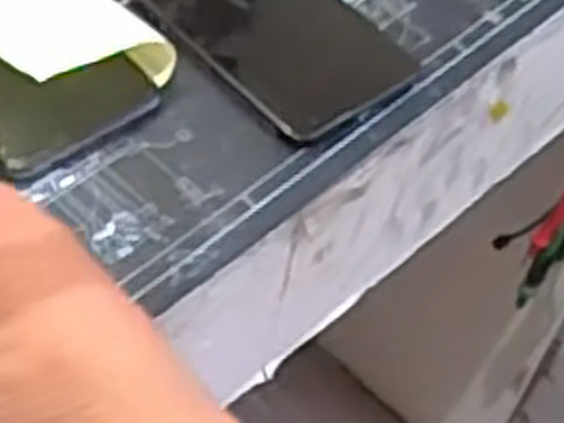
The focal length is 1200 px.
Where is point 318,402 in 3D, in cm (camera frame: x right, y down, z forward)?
(3.8, 20.1, 127.4)

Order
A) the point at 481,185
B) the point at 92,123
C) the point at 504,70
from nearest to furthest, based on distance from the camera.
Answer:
the point at 92,123 < the point at 504,70 < the point at 481,185

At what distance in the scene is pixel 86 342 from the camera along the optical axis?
0.296 m

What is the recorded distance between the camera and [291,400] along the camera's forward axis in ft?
4.163

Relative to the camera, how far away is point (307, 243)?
476 mm

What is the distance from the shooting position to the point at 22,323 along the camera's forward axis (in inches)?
11.54

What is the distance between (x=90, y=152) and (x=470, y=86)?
6.47 inches

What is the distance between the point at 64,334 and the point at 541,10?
312 millimetres

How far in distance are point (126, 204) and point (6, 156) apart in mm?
49

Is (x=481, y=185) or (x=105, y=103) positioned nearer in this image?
(x=105, y=103)

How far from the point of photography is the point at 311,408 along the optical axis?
4.178 ft

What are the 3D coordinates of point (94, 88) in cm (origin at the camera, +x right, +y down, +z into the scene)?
(-7.4, -4.8, 46.5)

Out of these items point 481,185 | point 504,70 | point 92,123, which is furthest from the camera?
point 481,185

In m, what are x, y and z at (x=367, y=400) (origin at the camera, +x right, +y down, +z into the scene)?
(0.088, 0.198, 1.274)

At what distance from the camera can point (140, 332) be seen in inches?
12.15

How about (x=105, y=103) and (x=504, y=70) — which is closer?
(x=105, y=103)

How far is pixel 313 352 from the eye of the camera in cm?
127.9

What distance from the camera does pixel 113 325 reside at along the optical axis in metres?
0.303

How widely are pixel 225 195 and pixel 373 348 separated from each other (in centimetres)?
82.6

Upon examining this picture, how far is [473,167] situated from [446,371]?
0.674 metres

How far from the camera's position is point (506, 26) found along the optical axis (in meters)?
0.520

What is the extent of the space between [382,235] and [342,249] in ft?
0.121
